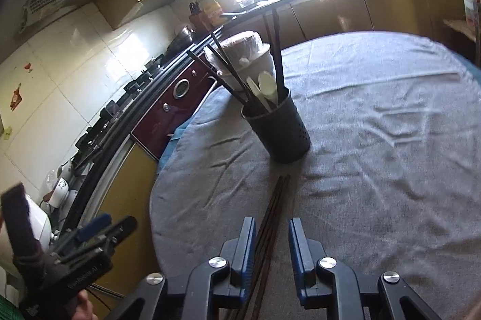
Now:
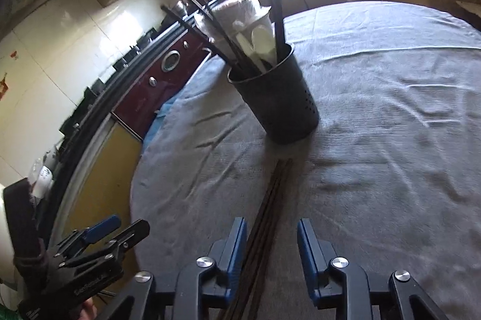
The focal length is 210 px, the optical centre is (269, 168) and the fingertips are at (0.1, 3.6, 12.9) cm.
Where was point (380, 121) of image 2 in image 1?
[357, 144]
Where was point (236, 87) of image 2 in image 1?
[248, 121]
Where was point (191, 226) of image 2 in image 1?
[210, 229]
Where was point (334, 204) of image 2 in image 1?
[320, 206]
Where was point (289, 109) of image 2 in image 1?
[287, 137]
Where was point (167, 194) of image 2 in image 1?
[186, 205]
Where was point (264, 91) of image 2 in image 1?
[269, 124]
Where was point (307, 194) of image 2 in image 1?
[300, 200]
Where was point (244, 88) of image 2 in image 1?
[253, 122]
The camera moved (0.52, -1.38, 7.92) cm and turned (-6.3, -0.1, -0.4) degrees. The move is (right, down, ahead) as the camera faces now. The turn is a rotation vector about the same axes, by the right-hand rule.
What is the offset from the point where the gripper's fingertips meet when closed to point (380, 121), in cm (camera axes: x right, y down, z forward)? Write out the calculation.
In image 1: (357, 144)
Lens distortion: too large to triangulate
Depth by eye ≈ 21.8 cm
Right of the camera ≈ 13.1 cm
Down from the camera ≈ -5.5 cm
From the fingertips = (right, down, depth) - fingertips = (13.1, -5.5, 21.8) - (0.1, 3.6, 12.9) = (13.0, -9.1, 8.9) cm
Is that point where the fingertips would close? no
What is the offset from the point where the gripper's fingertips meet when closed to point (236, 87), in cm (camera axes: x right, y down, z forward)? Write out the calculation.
In image 1: (248, 121)
Lens distortion: too large to triangulate
Depth by eye ≈ 20.6 cm
Right of the camera ≈ -3.4 cm
Down from the camera ≈ -8.4 cm
From the fingertips = (right, down, depth) - fingertips = (-3.4, -8.4, 20.6) - (0.1, 3.6, 12.9) = (-3.5, -12.0, 7.7) cm
Is that point where the fingertips would close? no
